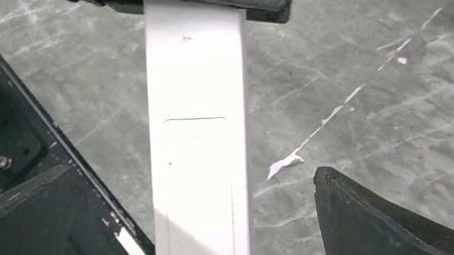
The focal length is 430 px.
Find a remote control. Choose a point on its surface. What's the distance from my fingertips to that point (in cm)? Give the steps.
Where the fingertips would meet: at (192, 174), depth ≈ 14.9 cm
Remote control: at (197, 153), depth ≈ 15.2 cm
Ahead = object depth - fingertip depth = 15.2 - 14.9 = 0.3 cm
Right of the fingertips ≈ 0.2 cm
Down from the fingertips ≈ -0.7 cm
Straight-line distance = sqrt(ahead^2 + right^2 + down^2) = sqrt(0.3^2 + 0.2^2 + (-0.7)^2) = 0.8 cm
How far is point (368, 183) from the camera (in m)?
0.333
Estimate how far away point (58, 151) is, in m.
0.391
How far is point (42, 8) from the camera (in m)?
0.456
